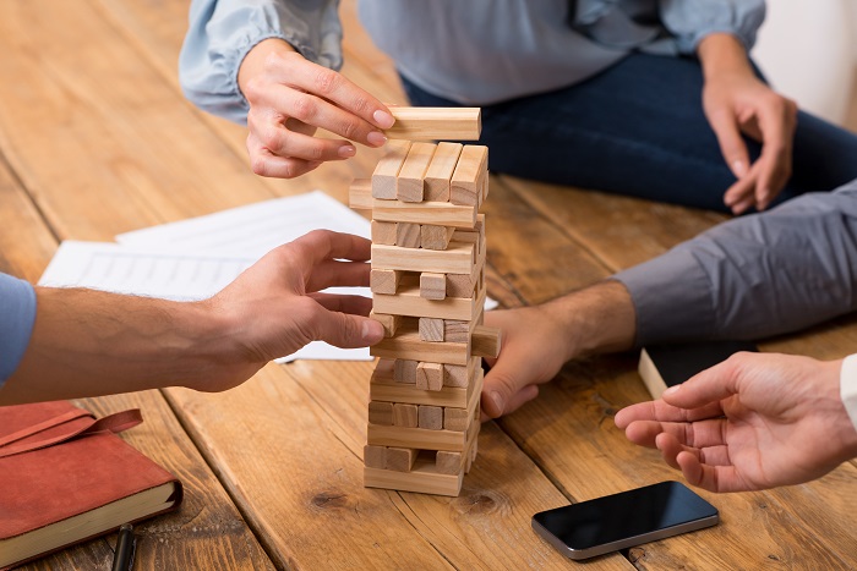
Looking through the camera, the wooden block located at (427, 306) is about 1.1 meters away.
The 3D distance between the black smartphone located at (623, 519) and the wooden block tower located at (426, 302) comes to 0.2 meters.
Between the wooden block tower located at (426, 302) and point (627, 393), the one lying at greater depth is point (627, 393).
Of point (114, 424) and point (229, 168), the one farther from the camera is point (229, 168).
